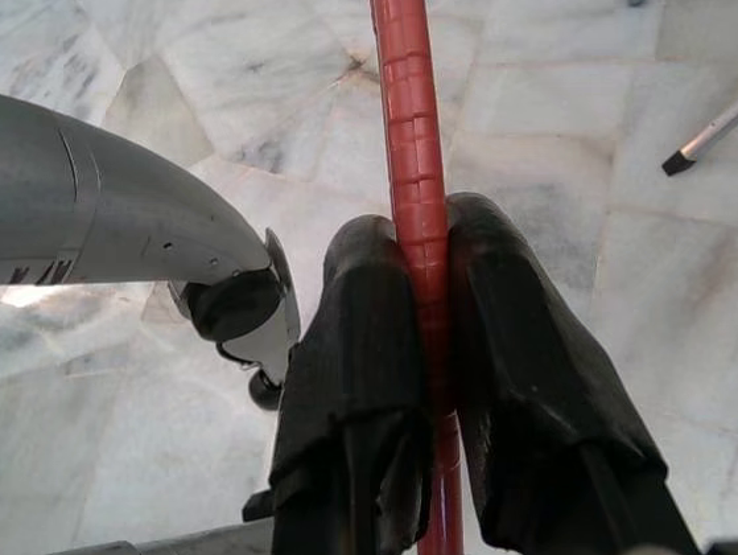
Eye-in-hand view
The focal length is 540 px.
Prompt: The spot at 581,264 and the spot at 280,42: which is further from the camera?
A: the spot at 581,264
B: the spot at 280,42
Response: B: the spot at 280,42

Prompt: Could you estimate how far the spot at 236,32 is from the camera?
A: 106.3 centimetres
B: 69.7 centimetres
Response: A: 106.3 centimetres

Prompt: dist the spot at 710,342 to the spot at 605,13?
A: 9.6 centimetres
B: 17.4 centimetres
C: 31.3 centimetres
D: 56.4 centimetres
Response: D: 56.4 centimetres

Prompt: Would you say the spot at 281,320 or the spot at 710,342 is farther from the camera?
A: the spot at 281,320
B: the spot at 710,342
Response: B: the spot at 710,342

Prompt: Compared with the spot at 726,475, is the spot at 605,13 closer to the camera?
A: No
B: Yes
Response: A: No

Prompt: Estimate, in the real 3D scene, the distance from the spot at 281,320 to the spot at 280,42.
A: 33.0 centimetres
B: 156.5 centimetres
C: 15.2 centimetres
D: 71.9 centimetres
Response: D: 71.9 centimetres

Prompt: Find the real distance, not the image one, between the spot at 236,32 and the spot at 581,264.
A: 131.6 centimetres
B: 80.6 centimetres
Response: B: 80.6 centimetres

